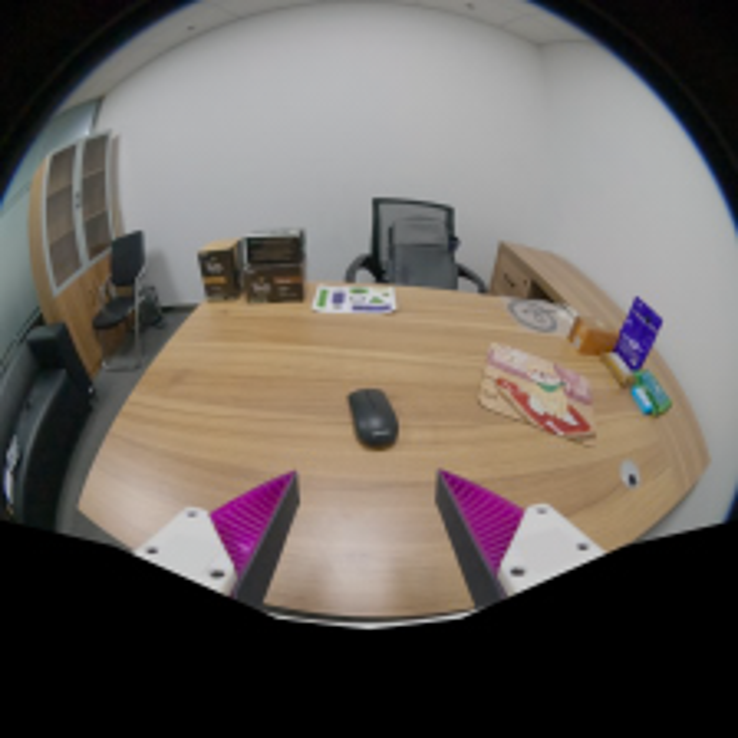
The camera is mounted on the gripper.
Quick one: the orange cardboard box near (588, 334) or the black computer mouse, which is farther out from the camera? The more distant is the orange cardboard box.
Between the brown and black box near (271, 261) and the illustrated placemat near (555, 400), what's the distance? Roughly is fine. ~0.67 meters
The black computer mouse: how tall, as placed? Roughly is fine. It's 0.03 meters tall.
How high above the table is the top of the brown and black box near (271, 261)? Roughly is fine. Its top is 0.16 meters up.
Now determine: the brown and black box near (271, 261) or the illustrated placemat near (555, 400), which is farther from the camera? It would be the brown and black box.
